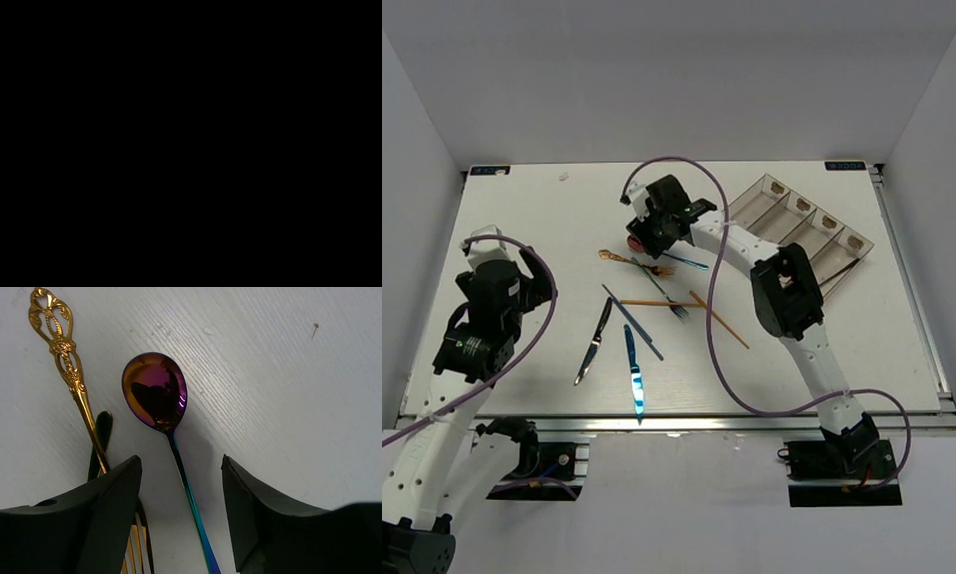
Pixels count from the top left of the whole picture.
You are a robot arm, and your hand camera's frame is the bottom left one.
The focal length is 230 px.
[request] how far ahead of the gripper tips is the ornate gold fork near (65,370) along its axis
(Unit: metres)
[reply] 0.047 metres or so.
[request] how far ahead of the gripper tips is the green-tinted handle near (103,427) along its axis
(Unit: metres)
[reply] 0.023 metres or so.
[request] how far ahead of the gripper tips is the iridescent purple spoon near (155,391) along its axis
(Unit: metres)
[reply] 0.026 metres or so.
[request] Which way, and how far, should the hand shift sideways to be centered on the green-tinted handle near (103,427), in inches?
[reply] It comes to 2.2 inches left.
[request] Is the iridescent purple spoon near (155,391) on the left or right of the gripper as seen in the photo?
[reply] It's left for the iridescent purple spoon near (155,391).
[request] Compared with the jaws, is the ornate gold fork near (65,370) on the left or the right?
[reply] It's left for the ornate gold fork near (65,370).
